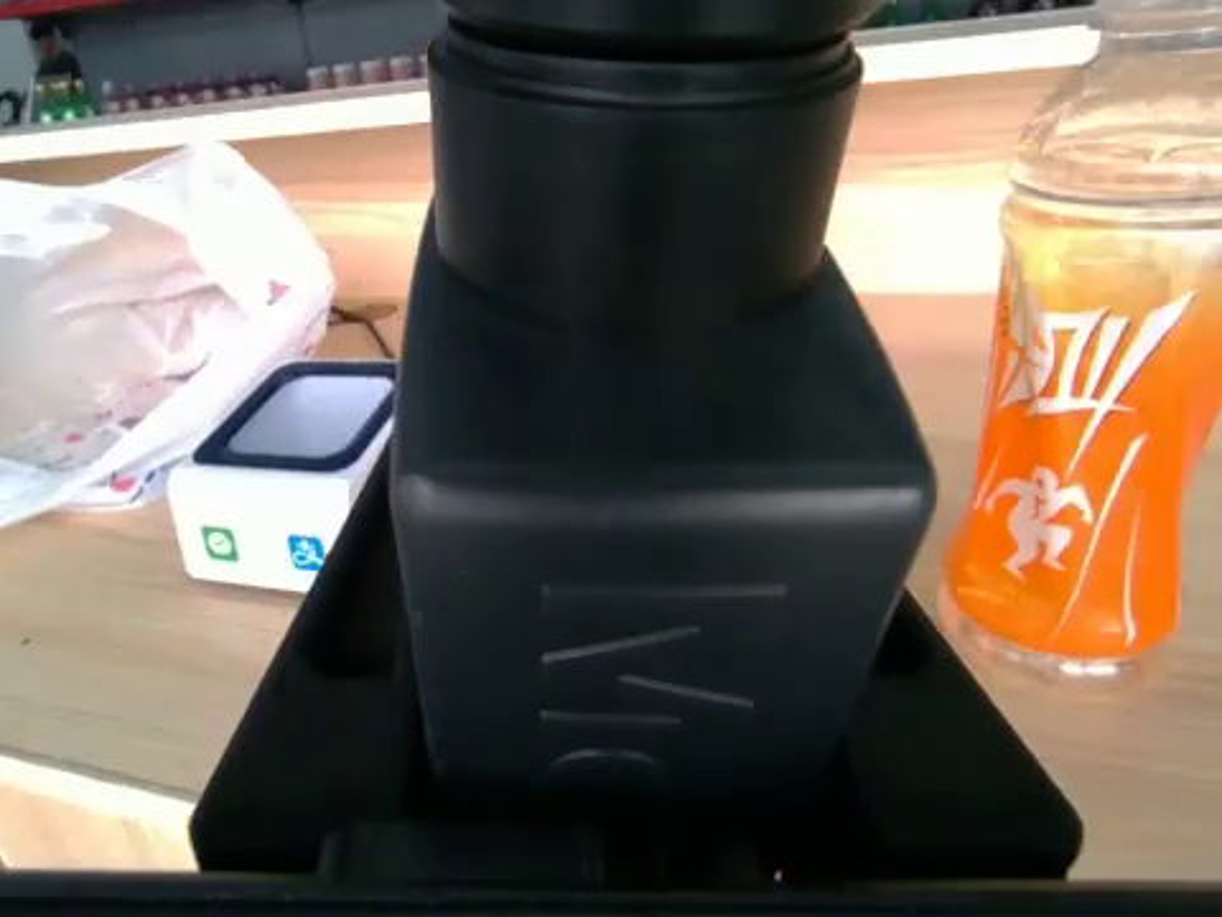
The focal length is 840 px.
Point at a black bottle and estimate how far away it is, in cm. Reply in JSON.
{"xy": [668, 492], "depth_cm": 5.5}
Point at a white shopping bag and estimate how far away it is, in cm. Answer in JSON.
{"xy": [39, 329], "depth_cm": 64.6}
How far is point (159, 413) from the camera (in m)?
0.458
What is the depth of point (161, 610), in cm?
38.3
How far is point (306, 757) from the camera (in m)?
0.071
